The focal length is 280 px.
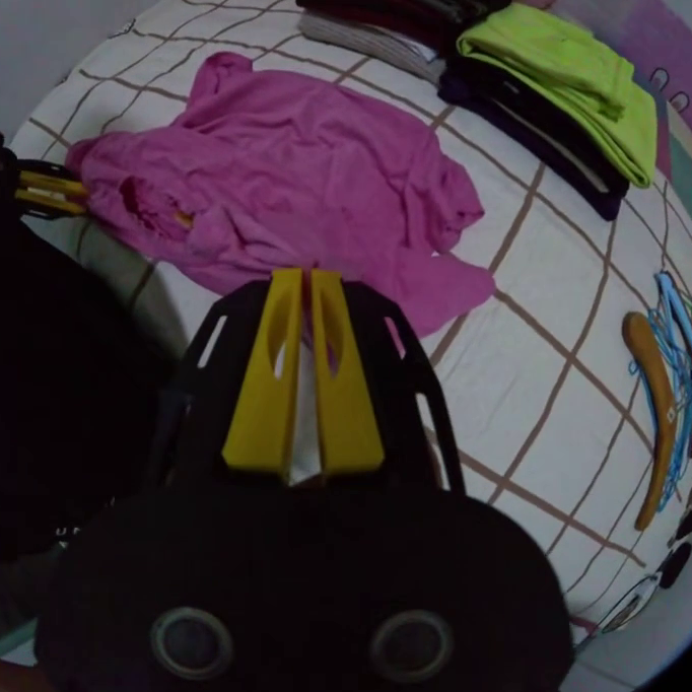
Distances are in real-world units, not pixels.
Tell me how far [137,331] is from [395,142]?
0.47m

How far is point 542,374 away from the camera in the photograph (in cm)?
36.2

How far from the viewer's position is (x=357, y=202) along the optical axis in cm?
35.4

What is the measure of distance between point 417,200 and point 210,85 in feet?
1.38

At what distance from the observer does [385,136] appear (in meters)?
0.34

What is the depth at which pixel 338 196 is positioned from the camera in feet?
1.16

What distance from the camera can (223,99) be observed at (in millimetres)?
316

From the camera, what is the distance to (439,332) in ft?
1.18

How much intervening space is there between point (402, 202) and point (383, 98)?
0.764ft

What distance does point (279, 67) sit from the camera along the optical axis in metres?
0.38

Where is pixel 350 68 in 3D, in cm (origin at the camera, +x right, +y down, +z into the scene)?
(2.7, -52.3, 38.1)

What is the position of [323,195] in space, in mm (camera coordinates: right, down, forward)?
(-28, -204, 352)

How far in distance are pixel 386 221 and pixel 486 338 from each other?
20.5 centimetres

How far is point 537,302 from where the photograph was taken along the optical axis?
36.7cm

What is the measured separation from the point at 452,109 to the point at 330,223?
35.0 centimetres

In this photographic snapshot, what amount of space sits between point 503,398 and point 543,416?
0.261ft

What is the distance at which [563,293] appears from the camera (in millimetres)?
371

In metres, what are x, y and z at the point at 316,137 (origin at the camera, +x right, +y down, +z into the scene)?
(-0.039, -0.317, 0.360)
